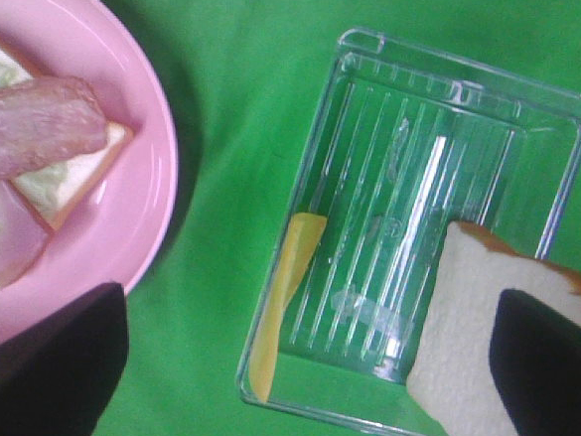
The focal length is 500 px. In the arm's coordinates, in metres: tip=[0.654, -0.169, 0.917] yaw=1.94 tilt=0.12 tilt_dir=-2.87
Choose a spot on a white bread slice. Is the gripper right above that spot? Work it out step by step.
White bread slice: pixel (450, 380)
Where the gripper would land: (302, 175)
Error right in the image ~ 0.076 m
Error up in the image ~ -0.095 m
Image right, in the arm's axes = (cos(yaw), sin(yaw)) = (cos(1.94), sin(1.94)) = (-0.361, 0.933)
Image up, in the arm's axes = (-sin(yaw), cos(yaw)) = (-0.933, -0.361)
Move = error right * image right + error up * image up = 0.076 * (-0.361, 0.933) + (-0.095) * (-0.933, -0.361) = (0.061, 0.105) m
Goal = tip + move = (0.654, -0.169) + (0.061, 0.105) = (0.715, -0.064) m
Distance to move = sqrt(0.061**2 + 0.105**2) = 0.121 m
Lined up (within 0.02 m)? 0.121 >= 0.02, so no
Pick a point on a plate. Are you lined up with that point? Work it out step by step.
Plate: pixel (53, 20)
Where the gripper would land: (302, 175)
Error right in the image ~ -0.133 m
Error up in the image ~ 0.084 m
Image right, in the arm's axes = (cos(yaw), sin(yaw)) = (cos(1.94), sin(1.94)) = (-0.361, 0.933)
Image up, in the arm's axes = (-sin(yaw), cos(yaw)) = (-0.933, -0.361)
Move = error right * image right + error up * image up = -0.133 * (-0.361, 0.933) + 0.084 * (-0.933, -0.361) = (-0.030, -0.154) m
Goal = tip + move = (0.654, -0.169) + (-0.030, -0.154) = (0.624, -0.323) m
Distance to move = sqrt((-0.030)**2 + (-0.154)**2) = 0.157 m
Lined up (within 0.02 m)? 0.157 >= 0.02, so no
